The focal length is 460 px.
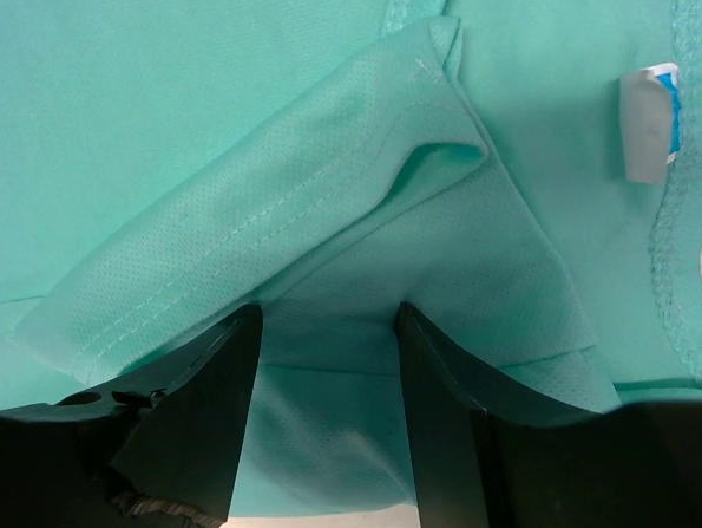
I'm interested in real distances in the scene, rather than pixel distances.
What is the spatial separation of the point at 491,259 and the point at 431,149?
0.117 feet

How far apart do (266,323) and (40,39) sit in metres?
0.105

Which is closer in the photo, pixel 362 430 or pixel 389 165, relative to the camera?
pixel 389 165

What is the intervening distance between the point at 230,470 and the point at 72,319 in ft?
0.237

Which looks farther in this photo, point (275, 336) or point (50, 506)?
point (275, 336)

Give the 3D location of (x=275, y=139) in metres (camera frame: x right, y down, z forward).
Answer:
(-0.020, -0.033, 0.122)

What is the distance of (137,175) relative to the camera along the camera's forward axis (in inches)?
5.54

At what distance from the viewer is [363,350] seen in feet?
0.484

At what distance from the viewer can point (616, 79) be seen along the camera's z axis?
11.5 centimetres

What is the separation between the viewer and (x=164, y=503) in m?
0.073

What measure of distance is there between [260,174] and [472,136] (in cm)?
5.6

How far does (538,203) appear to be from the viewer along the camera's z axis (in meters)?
0.128

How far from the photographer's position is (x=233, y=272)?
0.432ft

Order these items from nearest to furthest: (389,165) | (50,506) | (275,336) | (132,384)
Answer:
(50,506)
(132,384)
(389,165)
(275,336)

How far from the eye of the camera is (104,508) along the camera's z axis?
0.060 m

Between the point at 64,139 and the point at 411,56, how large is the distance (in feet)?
0.351

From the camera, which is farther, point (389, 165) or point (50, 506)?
point (389, 165)

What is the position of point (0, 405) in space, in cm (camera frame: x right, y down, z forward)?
(-13.7, 5.5, 17.7)

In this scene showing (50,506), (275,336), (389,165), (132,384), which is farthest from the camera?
(275,336)

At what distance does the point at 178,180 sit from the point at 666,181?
0.448 feet

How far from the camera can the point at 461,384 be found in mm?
85

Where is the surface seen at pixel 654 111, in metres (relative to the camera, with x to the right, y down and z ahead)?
(0.075, -0.038, 0.114)

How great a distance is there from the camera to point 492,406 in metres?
0.074
